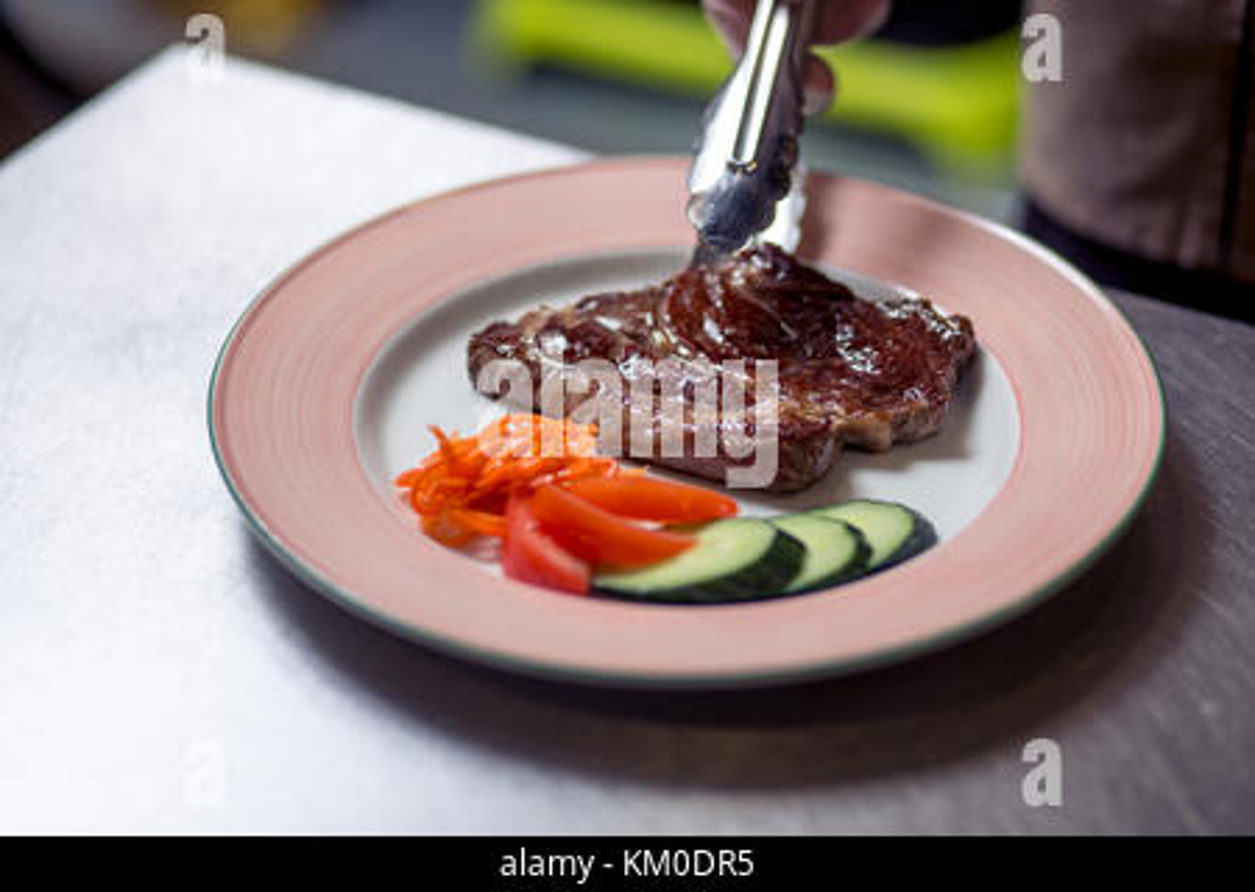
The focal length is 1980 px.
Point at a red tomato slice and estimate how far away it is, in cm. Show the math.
Pixel: (653, 500)
Endpoints: (567, 489), (734, 511)
Apparent size = √((734 − 567)² + (511 − 489)²) = 168 px
True size ≈ 4.9 cm
Distance = focal length × true size / apparent size = 1980 × 4.9 / 168 = 57.8 cm
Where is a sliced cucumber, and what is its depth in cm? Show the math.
Pixel: (715, 567)
Endpoints: (598, 589), (804, 550)
Apparent size = √((804 − 598)² + (589 − 550)²) = 210 px
True size ≈ 5.7 cm
Distance = focal length × true size / apparent size = 1980 × 5.7 / 210 = 53.7 cm
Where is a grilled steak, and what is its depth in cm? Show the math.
Pixel: (748, 324)
Endpoints: (469, 352), (960, 369)
Apparent size = √((960 − 469)² + (369 − 352)²) = 491 px
True size ≈ 15.7 cm
Distance = focal length × true size / apparent size = 1980 × 15.7 / 491 = 63.3 cm
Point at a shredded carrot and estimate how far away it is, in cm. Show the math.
Pixel: (497, 472)
Endpoints: (411, 503), (595, 436)
Apparent size = √((595 − 411)² + (503 − 436)²) = 196 px
True size ≈ 5.7 cm
Distance = focal length × true size / apparent size = 1980 × 5.7 / 196 = 57.6 cm
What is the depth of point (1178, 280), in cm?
75.7
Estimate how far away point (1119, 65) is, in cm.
73.7
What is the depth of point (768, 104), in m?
0.616
